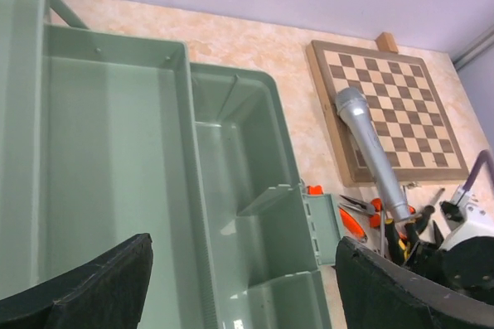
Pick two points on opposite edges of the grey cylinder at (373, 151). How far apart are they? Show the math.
Physical size ~ 22.9 cm
Edge pixels: (343, 89), (406, 218)
Size in pixels = sqrt((406 - 343)**2 + (218 - 89)**2) = 144 px
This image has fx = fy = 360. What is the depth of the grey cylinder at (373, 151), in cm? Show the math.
Distance = focal length * physical size / size in pixels = 360 * 22.9 / 144 = 57.2 cm
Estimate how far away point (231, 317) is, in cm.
44.9
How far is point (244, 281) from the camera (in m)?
0.472
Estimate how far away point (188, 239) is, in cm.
32.6
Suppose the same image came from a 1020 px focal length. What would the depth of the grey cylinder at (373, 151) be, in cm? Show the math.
Distance = focal length * physical size / size in pixels = 1020 * 22.9 / 144 = 162.2 cm
